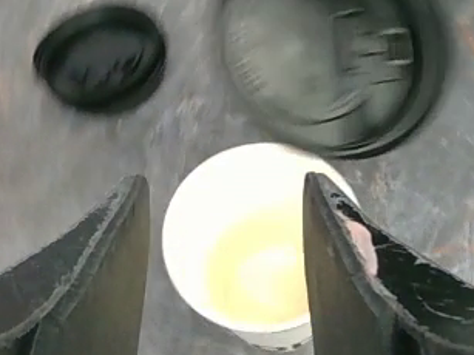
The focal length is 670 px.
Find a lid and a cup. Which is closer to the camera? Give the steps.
Lid: pixel (101, 54), depth ≈ 47.8 cm
Cup: pixel (247, 181), depth ≈ 32.9 cm
Depths: 32.9 < 47.8
Closer to the camera: cup
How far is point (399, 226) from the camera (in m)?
0.403
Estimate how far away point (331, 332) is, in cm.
10.6
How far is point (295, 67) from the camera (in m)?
0.251
